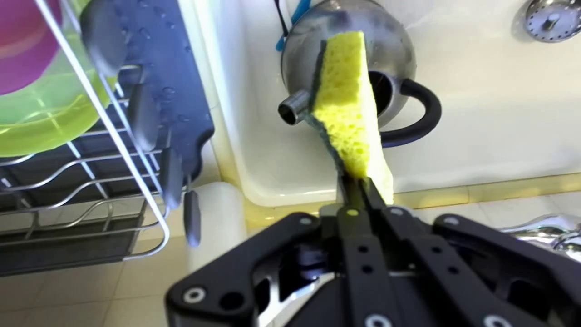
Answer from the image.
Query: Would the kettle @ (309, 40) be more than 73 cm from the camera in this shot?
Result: No
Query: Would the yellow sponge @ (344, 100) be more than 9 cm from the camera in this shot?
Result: Yes
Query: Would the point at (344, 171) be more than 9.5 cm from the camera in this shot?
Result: Yes
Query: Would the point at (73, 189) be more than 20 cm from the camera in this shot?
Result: Yes
